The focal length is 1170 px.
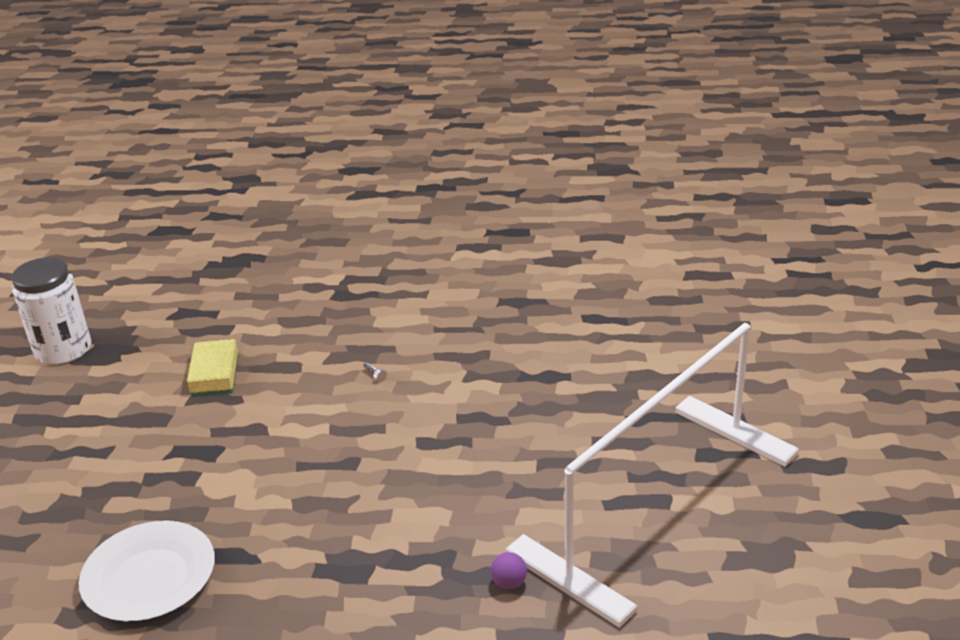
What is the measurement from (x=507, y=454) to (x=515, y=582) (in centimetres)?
23.1

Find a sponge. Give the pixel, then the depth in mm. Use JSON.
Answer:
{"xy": [213, 368], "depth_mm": 1585}

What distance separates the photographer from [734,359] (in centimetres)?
159.6

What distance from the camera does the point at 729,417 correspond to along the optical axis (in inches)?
58.24

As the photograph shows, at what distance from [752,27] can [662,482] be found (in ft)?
4.858

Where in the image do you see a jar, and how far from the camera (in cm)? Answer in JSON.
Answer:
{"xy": [50, 310], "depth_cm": 160.2}

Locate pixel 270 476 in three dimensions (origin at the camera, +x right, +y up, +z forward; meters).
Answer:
(-0.258, -0.193, 1.446)

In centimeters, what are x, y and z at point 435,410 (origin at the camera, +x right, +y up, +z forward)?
(-5.8, -11.8, 153.6)

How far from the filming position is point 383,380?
5.222 ft

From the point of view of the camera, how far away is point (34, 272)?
1605mm

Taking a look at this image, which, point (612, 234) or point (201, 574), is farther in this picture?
point (612, 234)

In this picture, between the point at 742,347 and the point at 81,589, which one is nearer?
the point at 81,589

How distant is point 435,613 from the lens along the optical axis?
1.256 meters

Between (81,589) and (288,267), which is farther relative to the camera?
(288,267)

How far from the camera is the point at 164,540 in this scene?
1351mm

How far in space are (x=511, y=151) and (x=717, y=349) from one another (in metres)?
0.892

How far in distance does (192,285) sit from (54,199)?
1.394 ft

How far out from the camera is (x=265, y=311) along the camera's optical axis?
5.722 ft

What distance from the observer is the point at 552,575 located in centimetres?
127.6
